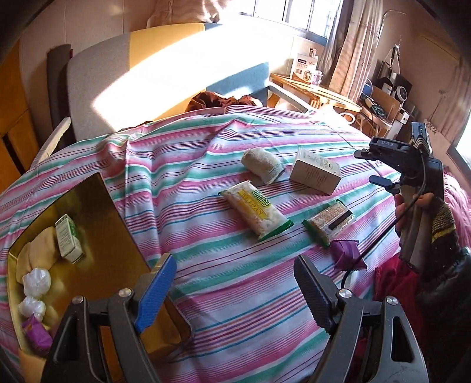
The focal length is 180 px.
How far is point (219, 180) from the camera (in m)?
0.319
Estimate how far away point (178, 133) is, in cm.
38.6
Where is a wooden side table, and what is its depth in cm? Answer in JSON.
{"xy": [318, 91], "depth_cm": 90.3}
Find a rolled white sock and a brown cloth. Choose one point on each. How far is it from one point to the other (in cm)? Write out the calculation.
Rolled white sock: pixel (263, 164), depth ≈ 31.1 cm
Brown cloth: pixel (218, 101), depth ≈ 59.5 cm
Offset in the image plane ≈ 33.7 cm
Depth offset = 59.5 − 31.1 = 28.4 cm
Straight-line distance = √(offset in the image plane² + depth offset²) = √(33.7² + 28.4²) = 44.1 cm
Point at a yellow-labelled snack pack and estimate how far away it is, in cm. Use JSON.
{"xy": [257, 210], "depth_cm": 25.8}
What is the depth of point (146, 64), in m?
0.589
